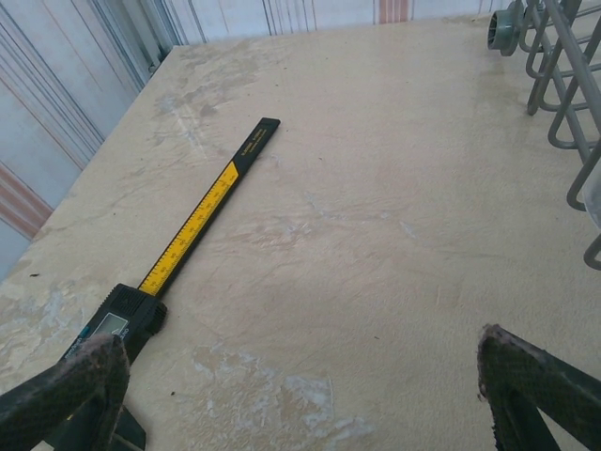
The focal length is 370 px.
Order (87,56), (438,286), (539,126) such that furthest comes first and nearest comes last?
(87,56) → (539,126) → (438,286)

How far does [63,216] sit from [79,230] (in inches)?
1.02

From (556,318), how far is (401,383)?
0.249 feet

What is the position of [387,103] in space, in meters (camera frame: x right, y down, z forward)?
(0.070, -0.092, 0.281)

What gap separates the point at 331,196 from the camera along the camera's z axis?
9.15 inches

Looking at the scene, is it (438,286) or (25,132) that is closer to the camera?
(438,286)

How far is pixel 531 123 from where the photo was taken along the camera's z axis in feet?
0.78

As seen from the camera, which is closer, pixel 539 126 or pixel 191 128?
pixel 539 126

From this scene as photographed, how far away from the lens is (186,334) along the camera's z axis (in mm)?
191

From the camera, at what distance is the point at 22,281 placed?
23.7 centimetres

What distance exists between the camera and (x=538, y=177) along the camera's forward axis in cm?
21.2

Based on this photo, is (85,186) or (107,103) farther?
(107,103)

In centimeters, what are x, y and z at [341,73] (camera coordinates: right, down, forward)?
(3.9, -13.1, 32.0)

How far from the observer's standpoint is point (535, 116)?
0.794 ft

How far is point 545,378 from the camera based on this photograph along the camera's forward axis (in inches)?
2.81

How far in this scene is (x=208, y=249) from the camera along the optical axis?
0.737 feet

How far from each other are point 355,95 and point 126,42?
29.3 cm

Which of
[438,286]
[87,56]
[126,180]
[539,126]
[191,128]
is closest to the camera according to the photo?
[438,286]

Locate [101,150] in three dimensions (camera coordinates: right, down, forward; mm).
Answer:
(-169, -63, 315)

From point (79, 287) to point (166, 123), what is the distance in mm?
162

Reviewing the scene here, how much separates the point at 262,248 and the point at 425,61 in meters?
0.22

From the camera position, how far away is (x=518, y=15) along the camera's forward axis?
0.837 ft

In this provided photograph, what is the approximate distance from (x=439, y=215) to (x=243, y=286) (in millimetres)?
117
